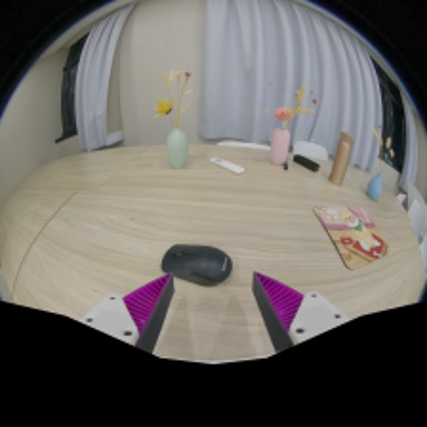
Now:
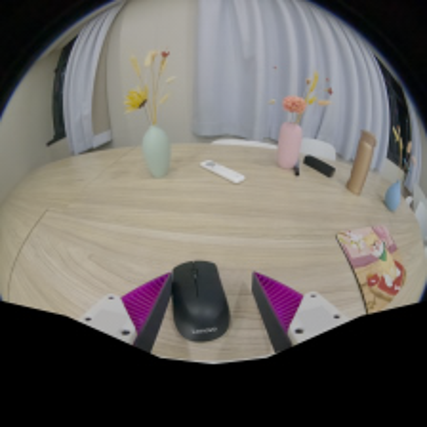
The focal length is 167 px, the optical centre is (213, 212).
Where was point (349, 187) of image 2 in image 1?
[331, 179]
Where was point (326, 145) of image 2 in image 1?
[319, 147]
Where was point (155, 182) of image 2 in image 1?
[176, 171]
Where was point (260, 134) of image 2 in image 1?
[258, 137]
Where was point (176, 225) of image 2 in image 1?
[197, 198]
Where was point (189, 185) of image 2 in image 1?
[203, 174]
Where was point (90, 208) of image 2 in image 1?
[123, 189]
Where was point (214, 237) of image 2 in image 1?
[224, 204]
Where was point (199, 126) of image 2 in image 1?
[204, 130]
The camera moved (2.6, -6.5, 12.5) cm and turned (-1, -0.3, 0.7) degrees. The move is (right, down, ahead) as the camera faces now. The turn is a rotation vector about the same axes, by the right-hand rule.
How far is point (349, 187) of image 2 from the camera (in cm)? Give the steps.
In image 1: (331, 179)
Lens distortion: too large to triangulate
Depth ≈ 40.1 cm
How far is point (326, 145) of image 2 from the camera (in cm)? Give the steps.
In image 1: (319, 147)
Lens distortion: too large to triangulate
Depth ≈ 90.7 cm
